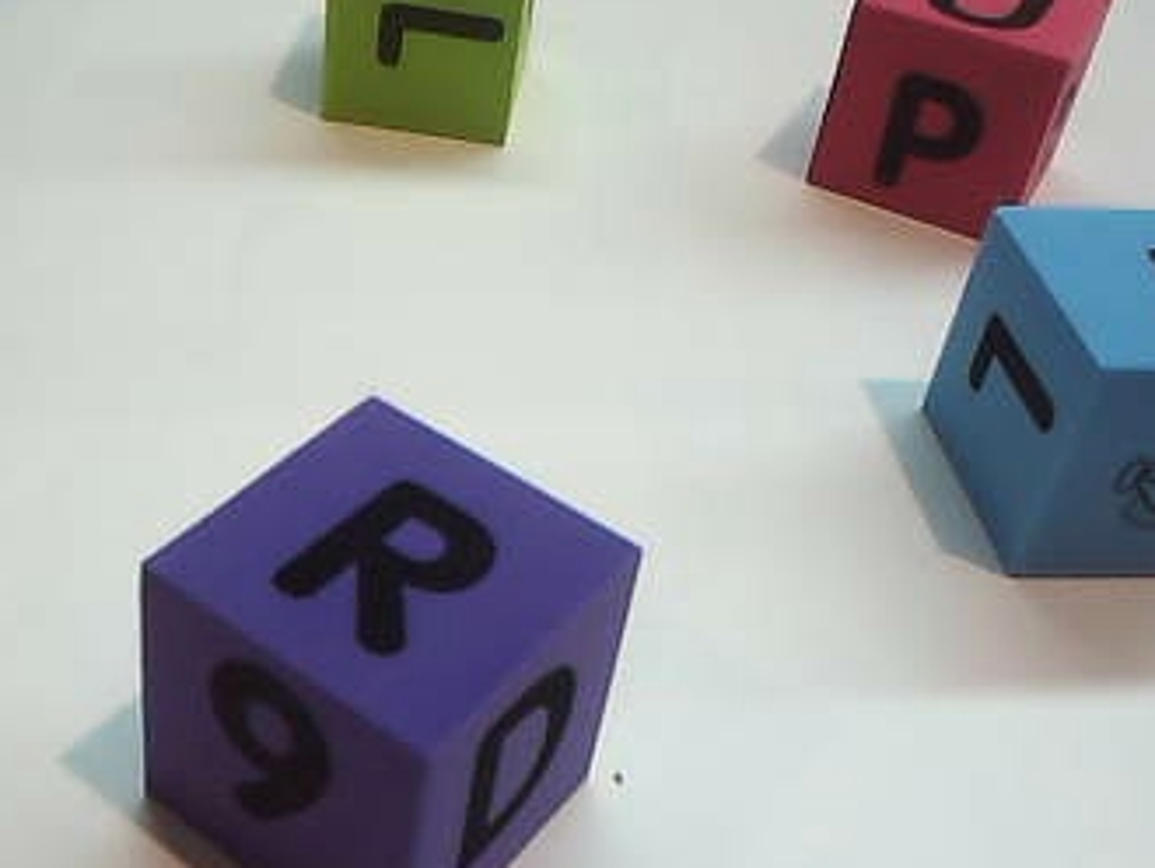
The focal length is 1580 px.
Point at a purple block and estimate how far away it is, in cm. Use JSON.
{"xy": [386, 677], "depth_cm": 20.1}
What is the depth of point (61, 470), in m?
0.303
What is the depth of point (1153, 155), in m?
0.429
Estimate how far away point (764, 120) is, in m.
0.432
